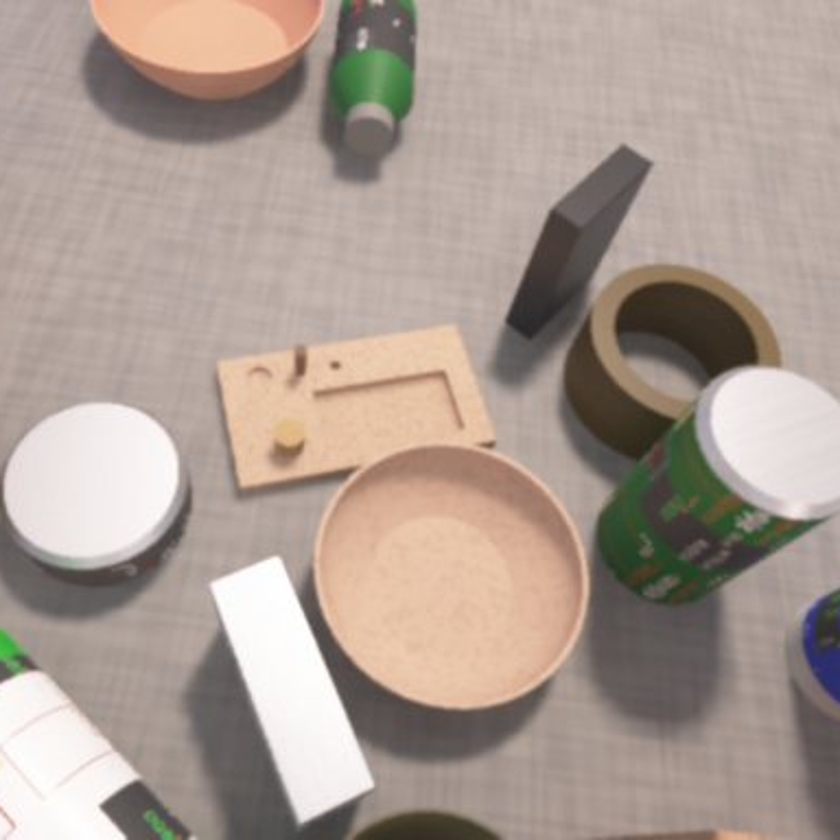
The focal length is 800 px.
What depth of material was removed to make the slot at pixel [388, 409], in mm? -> 6 mm
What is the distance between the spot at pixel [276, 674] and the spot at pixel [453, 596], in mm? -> 115 mm
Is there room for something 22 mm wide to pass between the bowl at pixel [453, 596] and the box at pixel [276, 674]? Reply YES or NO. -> NO
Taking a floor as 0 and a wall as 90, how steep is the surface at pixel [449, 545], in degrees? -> 0 degrees
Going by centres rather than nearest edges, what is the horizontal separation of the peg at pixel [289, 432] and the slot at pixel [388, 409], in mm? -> 57 mm
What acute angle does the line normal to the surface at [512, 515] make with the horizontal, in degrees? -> 48 degrees
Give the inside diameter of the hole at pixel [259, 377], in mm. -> 13 mm
